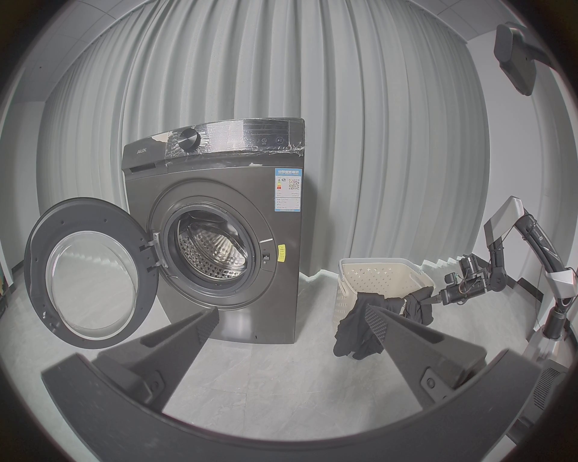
the point at [403, 223] farther than the point at [358, 319] by - 63 centimeters
distance from camera to the point at [223, 325] - 55 centimeters
sensor-to-point at [328, 266] distance - 115 centimeters
farther from camera (the point at [337, 112] vs the point at [283, 312]) - The point at [337, 112]
the point at [283, 312] to the point at [328, 266] dist - 70 centimeters
the point at [198, 97] depth - 70 centimeters
